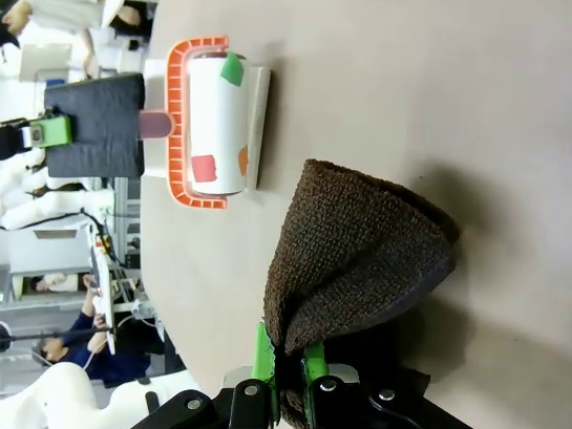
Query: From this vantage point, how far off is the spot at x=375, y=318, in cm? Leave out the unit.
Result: 11.8
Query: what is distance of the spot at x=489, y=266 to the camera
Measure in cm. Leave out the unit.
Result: 15.8
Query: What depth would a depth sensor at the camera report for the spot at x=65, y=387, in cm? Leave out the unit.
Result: 60.0
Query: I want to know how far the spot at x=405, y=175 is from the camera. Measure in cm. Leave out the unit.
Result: 20.1
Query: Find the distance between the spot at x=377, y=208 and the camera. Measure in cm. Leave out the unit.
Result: 11.8
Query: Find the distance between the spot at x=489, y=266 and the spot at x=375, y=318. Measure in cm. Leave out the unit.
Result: 7.7
